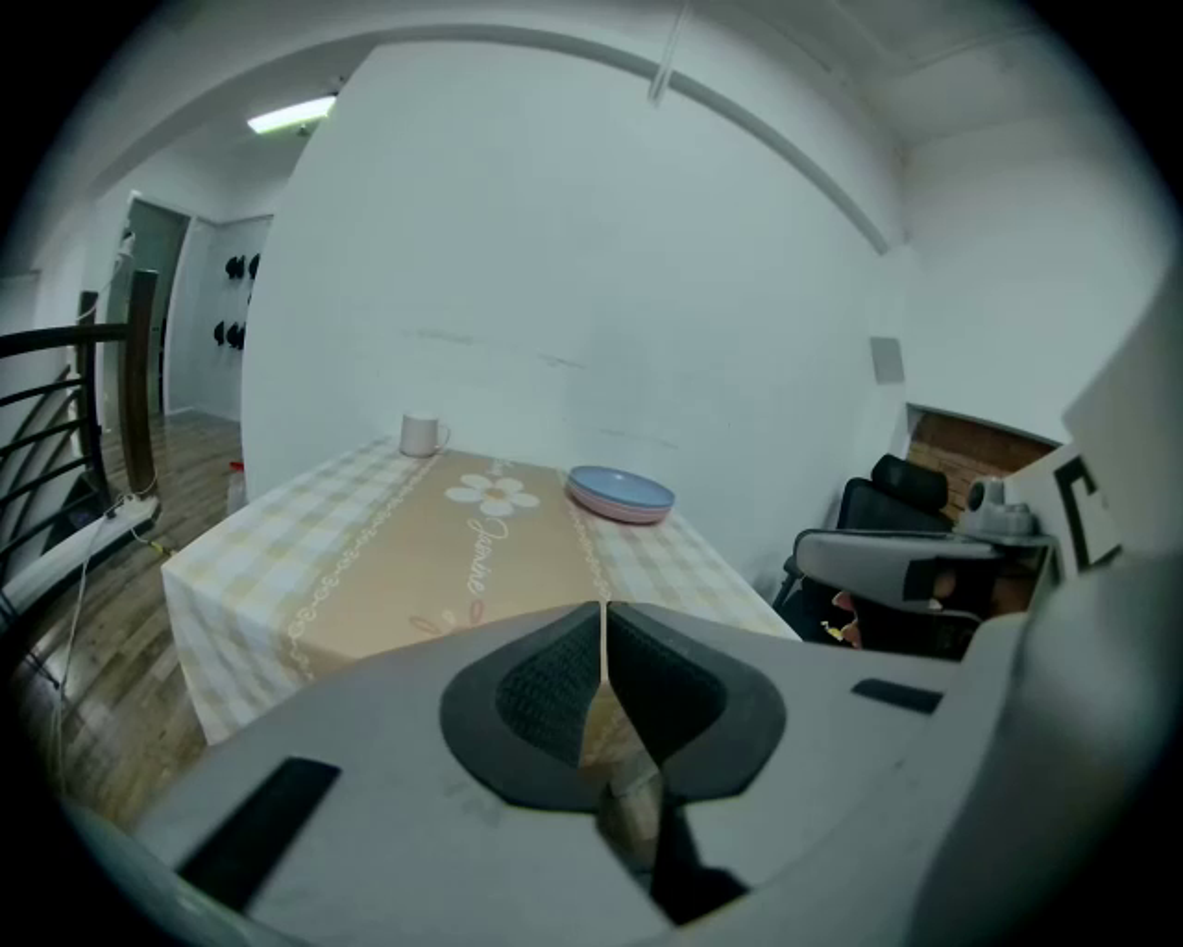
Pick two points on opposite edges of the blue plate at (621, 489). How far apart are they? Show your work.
Real size: about 25.6 cm
Edges: (569, 474), (673, 500)
Apparent size = sqrt((673 - 569)^2 + (500 - 474)^2) = 107 px
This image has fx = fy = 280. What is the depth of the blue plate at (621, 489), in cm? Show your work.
Distance from the camera = focal length * real size / apparent size = 280 * 25.6 / 107 = 67.0 cm
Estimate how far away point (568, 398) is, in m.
0.726
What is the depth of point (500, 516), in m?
0.450
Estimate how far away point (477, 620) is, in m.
0.247
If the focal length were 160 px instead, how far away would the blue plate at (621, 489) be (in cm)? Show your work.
Distance from the camera = focal length * real size / apparent size = 160 * 25.6 / 107 = 38.3 cm
